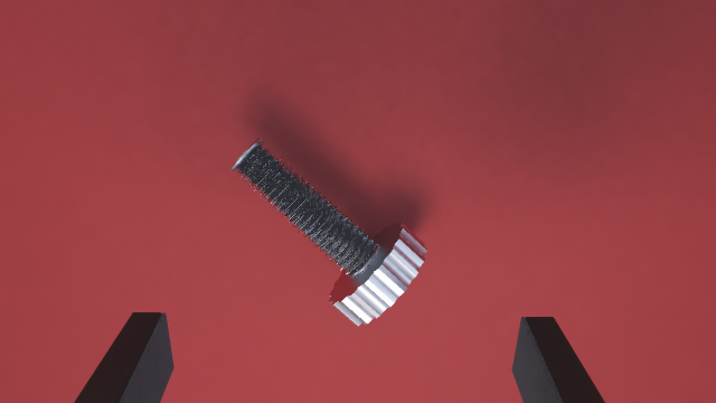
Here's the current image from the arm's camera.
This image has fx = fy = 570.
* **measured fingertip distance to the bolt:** 0.053 metres.
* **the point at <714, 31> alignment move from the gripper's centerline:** Right: 0.122 metres, then up: 0.066 metres.
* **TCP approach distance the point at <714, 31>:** 0.074 metres.
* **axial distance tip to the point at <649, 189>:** 0.069 metres.
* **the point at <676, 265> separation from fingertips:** 0.141 metres.
